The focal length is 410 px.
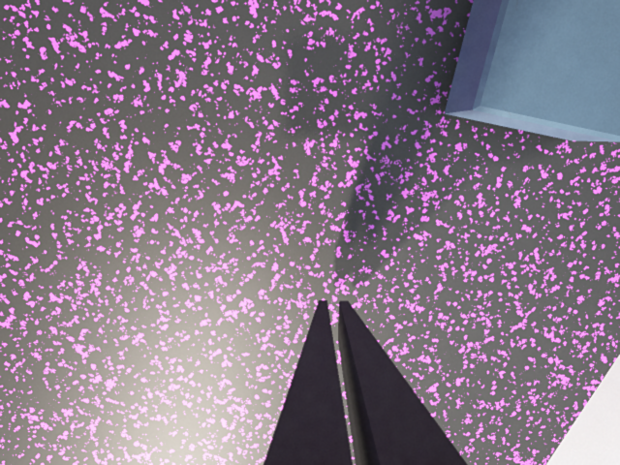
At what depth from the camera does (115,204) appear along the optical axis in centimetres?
15.2

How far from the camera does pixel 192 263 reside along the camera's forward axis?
0.16 m

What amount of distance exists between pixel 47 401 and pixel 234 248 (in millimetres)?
102

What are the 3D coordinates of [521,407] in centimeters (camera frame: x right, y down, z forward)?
(9.2, 7.6, 18.0)

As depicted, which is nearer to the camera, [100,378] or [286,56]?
[286,56]

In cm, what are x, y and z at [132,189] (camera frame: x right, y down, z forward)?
(-6.5, -1.6, 15.1)

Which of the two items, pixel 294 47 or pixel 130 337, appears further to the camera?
pixel 130 337

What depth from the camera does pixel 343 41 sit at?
0.14 m

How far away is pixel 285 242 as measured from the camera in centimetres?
15.8

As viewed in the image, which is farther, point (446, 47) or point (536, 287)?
point (536, 287)

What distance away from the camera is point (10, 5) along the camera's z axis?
0.14m

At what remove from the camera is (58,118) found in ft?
0.47

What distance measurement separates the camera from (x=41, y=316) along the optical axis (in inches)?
6.33

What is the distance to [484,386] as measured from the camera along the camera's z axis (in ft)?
0.58

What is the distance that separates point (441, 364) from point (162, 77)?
6.11 inches

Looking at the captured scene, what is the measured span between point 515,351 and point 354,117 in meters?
0.12

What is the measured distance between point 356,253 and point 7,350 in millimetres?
143
